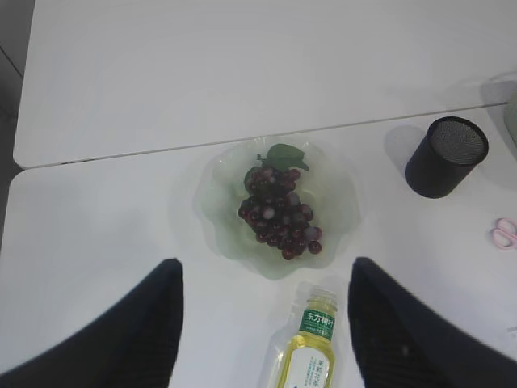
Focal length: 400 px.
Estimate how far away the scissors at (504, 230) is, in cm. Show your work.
Actual size: about 4.8 cm
Edges: (504, 218), (504, 249)
Apparent size = 249 - 218 = 31 px
Depth = focal length * actual size / apparent size = 400 * 4.8 / 31 = 61.9 cm
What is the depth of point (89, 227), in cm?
59.7
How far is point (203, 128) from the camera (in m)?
0.685
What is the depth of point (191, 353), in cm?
51.6
